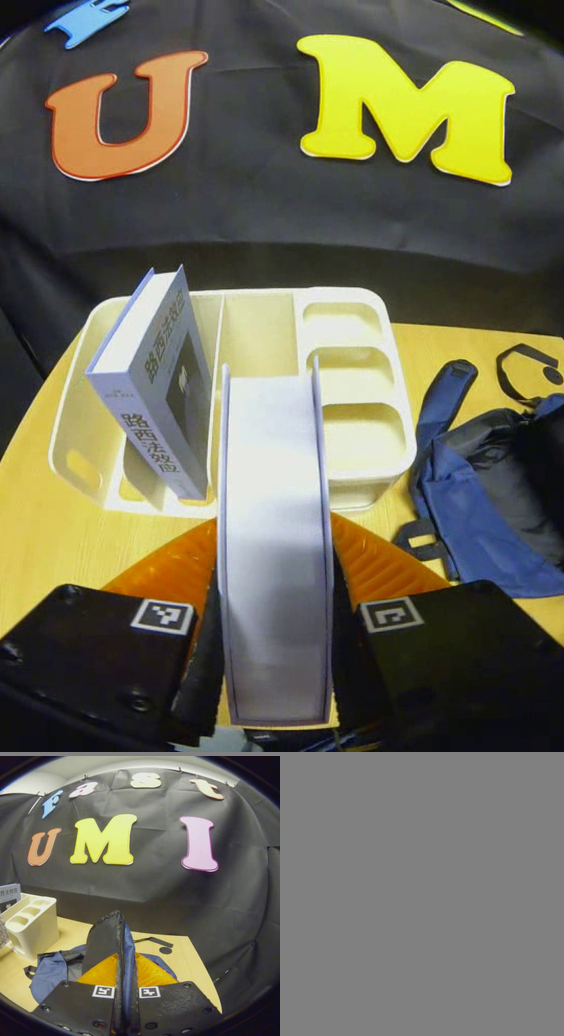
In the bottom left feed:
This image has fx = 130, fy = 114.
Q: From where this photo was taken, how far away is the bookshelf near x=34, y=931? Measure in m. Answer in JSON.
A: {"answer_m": 0.276}
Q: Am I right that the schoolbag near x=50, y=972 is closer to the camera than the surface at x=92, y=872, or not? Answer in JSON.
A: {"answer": true}
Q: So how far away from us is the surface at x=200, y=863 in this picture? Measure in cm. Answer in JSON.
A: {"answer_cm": 49.2}
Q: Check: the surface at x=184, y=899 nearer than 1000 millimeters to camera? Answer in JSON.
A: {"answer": true}
